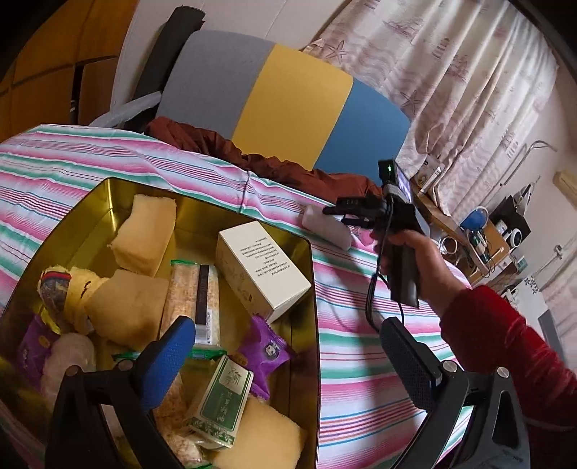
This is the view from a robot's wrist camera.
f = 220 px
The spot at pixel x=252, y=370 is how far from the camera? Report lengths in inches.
About 6.4 inches
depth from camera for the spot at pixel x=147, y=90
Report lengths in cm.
About 65.6 centimeters
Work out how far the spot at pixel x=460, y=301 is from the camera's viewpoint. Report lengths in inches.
About 8.0 inches
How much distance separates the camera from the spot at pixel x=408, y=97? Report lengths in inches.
About 33.6 inches
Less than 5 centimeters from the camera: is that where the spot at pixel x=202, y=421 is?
No
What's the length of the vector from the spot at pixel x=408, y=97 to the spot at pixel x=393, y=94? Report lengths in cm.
About 8.8 centimeters
